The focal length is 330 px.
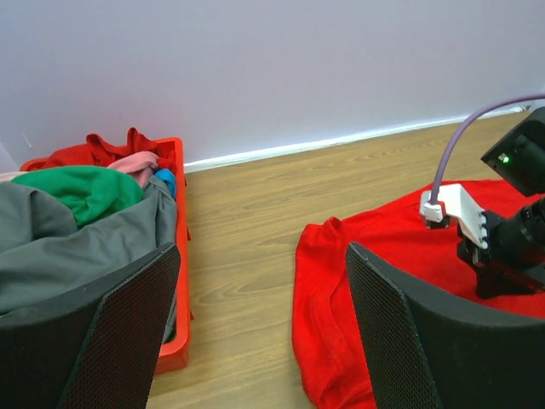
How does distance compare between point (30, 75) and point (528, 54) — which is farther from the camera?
point (528, 54)

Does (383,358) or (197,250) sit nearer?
(383,358)

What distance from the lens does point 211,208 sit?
61.5cm

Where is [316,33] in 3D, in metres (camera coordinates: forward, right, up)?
(0.606, 0.076, 0.320)

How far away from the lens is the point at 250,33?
0.579 m

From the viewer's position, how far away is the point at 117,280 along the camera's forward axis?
3.92 inches

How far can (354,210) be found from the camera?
592 mm

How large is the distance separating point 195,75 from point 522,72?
2.459ft

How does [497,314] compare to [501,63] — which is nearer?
[497,314]

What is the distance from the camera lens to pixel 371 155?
711mm

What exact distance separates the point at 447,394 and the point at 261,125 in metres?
0.676

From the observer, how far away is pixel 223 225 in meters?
0.582

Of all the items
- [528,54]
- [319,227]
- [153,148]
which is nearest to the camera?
[319,227]

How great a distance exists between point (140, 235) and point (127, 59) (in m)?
0.323

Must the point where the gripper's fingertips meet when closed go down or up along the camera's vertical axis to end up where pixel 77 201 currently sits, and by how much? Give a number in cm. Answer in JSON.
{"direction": "up", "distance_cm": 2.8}

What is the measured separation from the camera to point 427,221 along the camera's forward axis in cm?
38.1

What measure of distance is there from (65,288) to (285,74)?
1.680 feet

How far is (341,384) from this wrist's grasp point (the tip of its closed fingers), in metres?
0.280

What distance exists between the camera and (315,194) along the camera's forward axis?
2.057ft

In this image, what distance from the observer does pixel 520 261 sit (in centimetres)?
34.8

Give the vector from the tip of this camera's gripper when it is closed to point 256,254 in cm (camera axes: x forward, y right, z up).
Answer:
(38.1, -2.2, -5.4)

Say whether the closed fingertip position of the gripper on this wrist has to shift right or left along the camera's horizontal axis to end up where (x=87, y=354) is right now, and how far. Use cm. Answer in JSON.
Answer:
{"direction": "left", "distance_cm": 3.8}

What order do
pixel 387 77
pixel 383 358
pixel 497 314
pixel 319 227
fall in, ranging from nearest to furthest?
pixel 497 314, pixel 383 358, pixel 319 227, pixel 387 77

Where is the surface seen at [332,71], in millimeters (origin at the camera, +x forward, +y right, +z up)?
(661, 115, 273)

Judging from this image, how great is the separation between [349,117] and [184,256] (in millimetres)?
496

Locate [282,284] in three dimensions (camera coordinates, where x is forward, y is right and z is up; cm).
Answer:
(48.8, 1.1, -11.0)

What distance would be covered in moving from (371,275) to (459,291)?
1.392 ft
